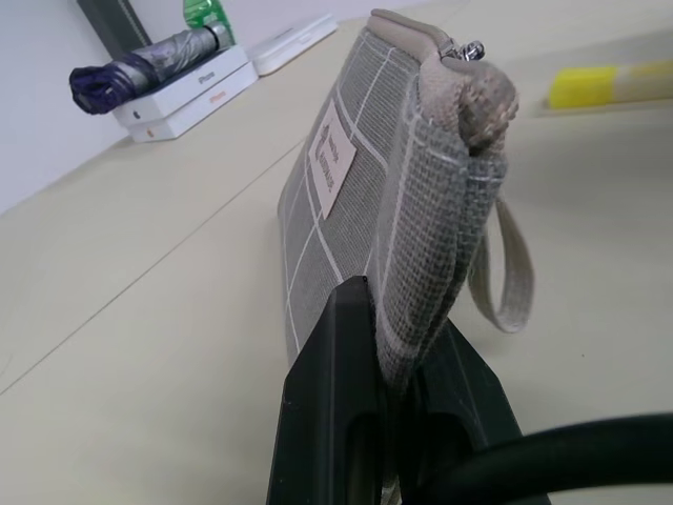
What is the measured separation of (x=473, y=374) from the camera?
62 mm

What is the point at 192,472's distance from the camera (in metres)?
0.142

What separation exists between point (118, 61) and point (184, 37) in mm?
99

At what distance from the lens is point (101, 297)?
267 mm

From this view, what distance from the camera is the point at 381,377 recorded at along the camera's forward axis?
0.062 meters

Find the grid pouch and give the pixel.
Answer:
(368, 201)

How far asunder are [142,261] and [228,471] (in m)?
0.189

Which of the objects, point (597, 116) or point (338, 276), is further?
point (597, 116)

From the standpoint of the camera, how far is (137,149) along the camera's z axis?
1.722 feet

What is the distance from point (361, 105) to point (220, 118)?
414 millimetres

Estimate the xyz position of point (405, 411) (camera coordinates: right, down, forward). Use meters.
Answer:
(0.011, 0.024, 0.063)

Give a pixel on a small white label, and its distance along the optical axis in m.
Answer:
(328, 158), 0.149 m

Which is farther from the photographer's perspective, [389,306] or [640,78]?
[640,78]

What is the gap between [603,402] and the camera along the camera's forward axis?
113mm

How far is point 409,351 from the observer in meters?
0.061

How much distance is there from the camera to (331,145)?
149 millimetres

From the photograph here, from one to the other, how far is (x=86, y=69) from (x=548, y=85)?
0.469 meters

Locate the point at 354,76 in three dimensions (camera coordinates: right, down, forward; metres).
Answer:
(0.007, -0.062, 0.144)

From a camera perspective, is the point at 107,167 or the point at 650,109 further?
the point at 107,167
